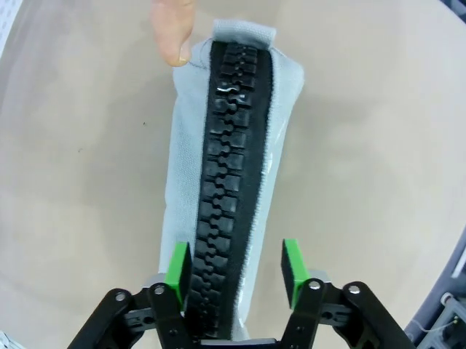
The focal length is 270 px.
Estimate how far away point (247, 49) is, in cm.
10.6
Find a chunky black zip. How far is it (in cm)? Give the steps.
Position in the image: (240, 83)
Opposite edges: (200, 188), (258, 194)
Span in the image = √((258 - 200)² + (194 - 188)²) = 58 px
Actual span ≈ 2.2 cm
Distance = focal length × actual span / span in the image = 270 × 2.2 / 58 = 10.2 cm
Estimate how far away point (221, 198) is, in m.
0.10
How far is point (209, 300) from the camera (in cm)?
10.8
